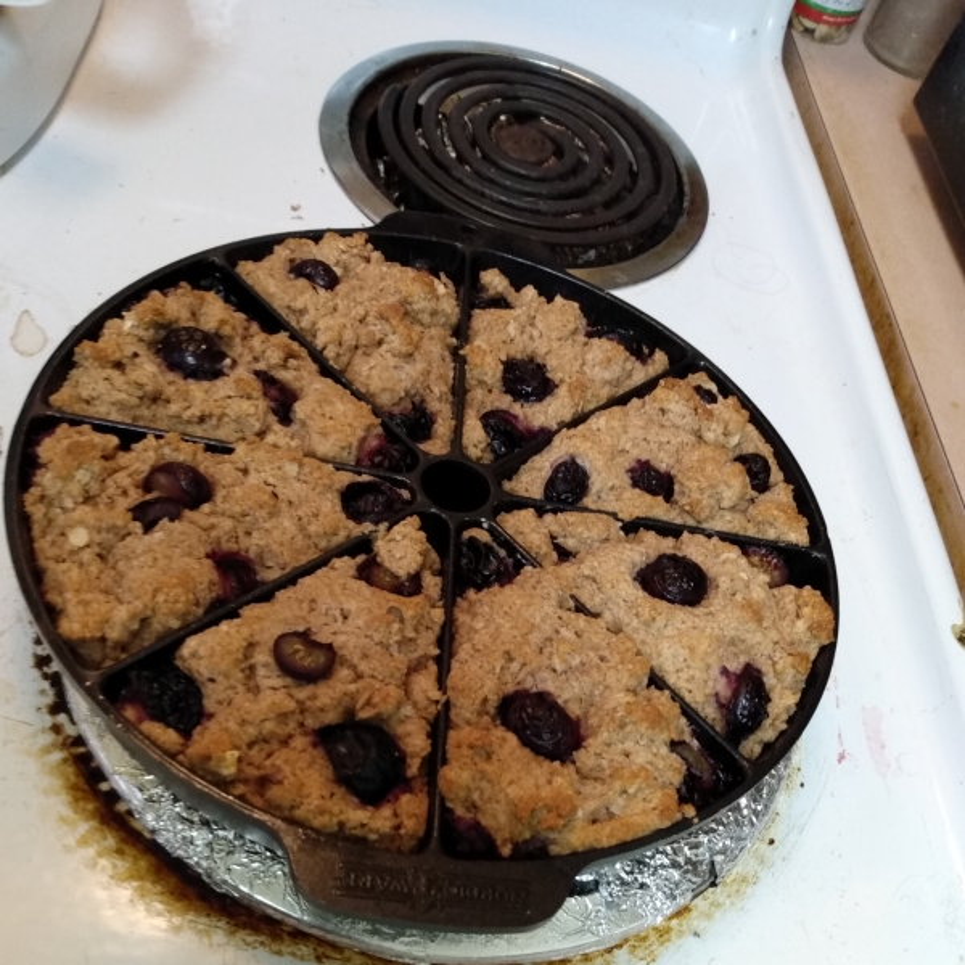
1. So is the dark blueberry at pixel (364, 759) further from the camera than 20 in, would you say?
Nope.
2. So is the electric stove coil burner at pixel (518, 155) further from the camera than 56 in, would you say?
Nope.
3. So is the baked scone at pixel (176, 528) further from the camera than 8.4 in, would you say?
Yep.
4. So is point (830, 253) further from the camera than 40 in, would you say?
Nope.
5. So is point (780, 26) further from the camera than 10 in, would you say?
Yep.
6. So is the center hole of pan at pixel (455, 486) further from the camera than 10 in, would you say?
Yep.
